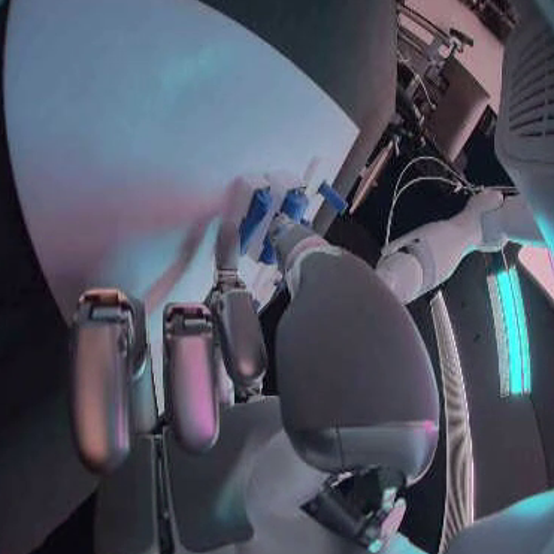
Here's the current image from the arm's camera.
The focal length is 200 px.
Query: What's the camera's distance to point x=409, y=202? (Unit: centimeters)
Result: I'd estimate 243.9 centimeters.
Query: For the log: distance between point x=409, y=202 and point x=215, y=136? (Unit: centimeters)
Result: Around 313.9 centimeters, point to point.
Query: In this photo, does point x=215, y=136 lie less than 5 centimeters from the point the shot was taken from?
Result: Nope
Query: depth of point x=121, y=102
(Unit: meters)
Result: Looks like 0.043 meters.
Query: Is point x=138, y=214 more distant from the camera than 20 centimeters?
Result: Nope
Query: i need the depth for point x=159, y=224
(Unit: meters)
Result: 0.087 meters or so.
